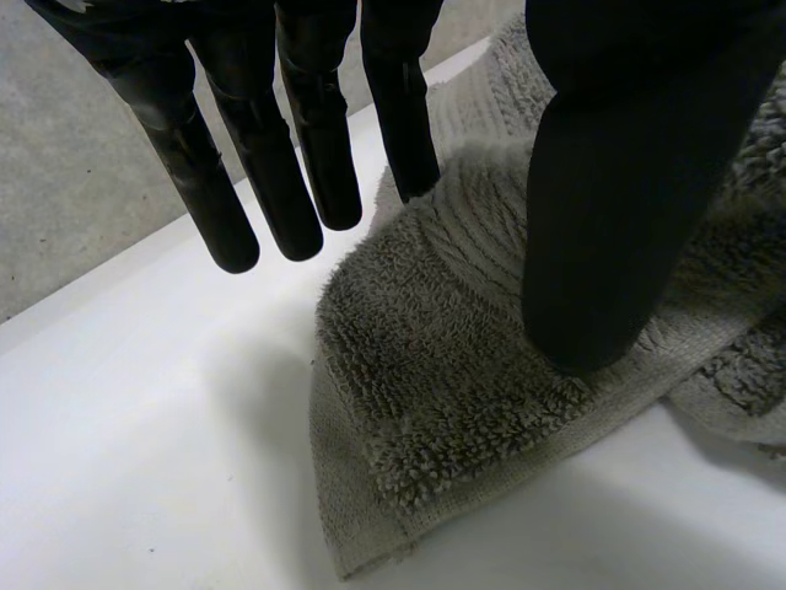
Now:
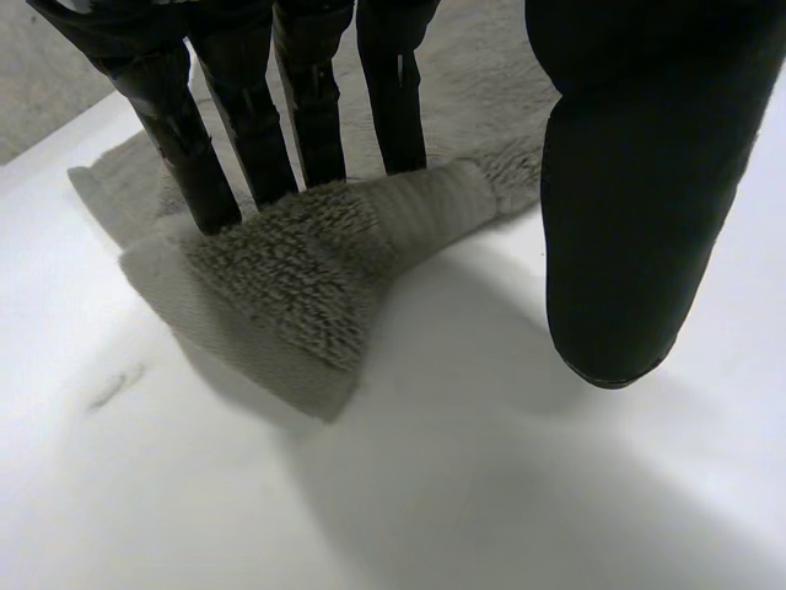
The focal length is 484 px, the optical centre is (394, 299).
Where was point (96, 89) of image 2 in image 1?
[20, 297]
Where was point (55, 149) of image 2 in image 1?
out of view
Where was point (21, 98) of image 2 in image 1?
out of view
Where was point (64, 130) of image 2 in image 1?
out of view
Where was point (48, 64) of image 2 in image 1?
out of view
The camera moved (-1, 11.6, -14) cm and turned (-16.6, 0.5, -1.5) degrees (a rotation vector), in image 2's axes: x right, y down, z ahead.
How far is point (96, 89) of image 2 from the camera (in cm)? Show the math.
In image 1: (20, 297)
Lens distortion: small
Without the rotation = (20, 297) rotated by (16.6, -0.5, 1.5) degrees = (-3, 141)
Shift in x = -3 − 96 = -99 px
Pixels from centre = -3 − 394 = -397 px
Depth = (focal length × move right − pixels from centre × move ahead) / shift = (484 × (-1) − (-397) × (-14)) / (-99) = (-484 − 5558) / (-99) = -6042 / (-99) = 61.0 cm
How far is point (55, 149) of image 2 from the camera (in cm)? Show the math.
In image 1: out of view, so can't triangulate
Depth by eye ≈ 54.6 cm
